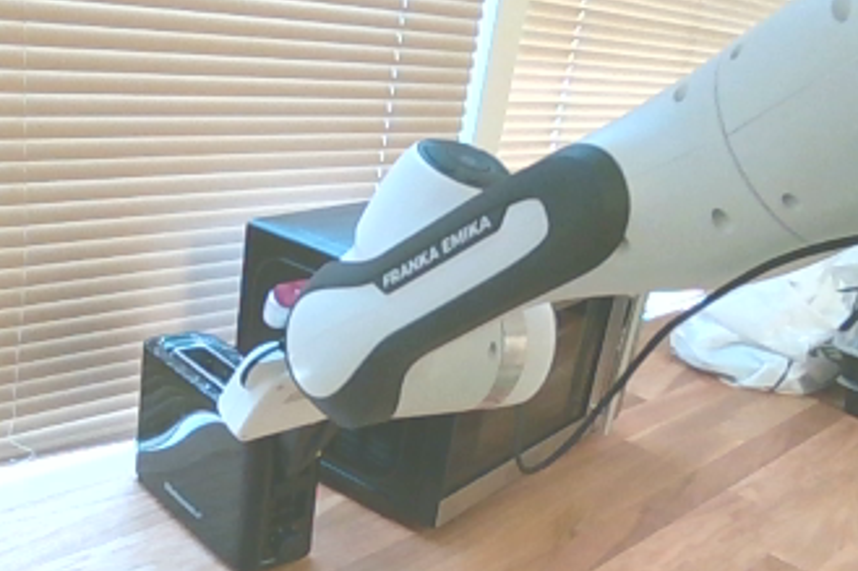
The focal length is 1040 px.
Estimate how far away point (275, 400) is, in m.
0.75
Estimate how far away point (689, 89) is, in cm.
47.3
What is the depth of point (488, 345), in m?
0.64
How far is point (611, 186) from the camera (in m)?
0.48
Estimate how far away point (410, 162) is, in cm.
67.0
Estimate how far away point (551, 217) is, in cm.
48.9
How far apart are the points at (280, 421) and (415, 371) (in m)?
0.21
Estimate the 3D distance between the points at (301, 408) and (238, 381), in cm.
5.6
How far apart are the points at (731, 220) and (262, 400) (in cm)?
38.1
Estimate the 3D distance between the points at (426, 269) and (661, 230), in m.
0.13
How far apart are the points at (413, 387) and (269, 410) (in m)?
0.18
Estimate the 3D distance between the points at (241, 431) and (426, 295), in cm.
26.2
